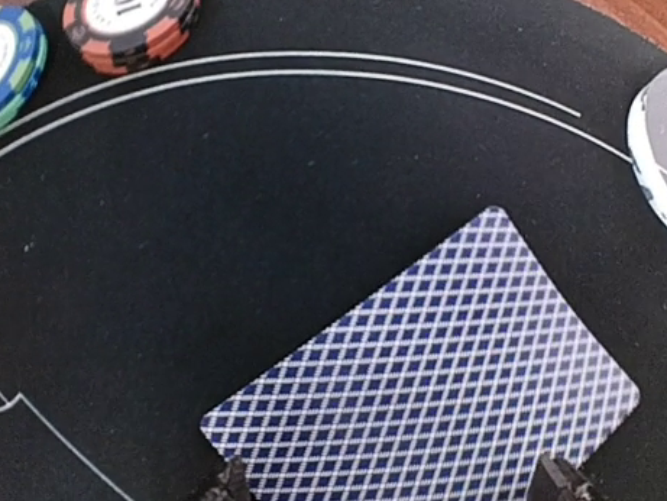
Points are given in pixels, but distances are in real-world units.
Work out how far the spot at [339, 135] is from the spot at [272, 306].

4.4 centimeters.

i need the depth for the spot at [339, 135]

11.9 centimeters.

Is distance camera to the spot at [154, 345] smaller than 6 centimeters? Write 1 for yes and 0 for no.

0

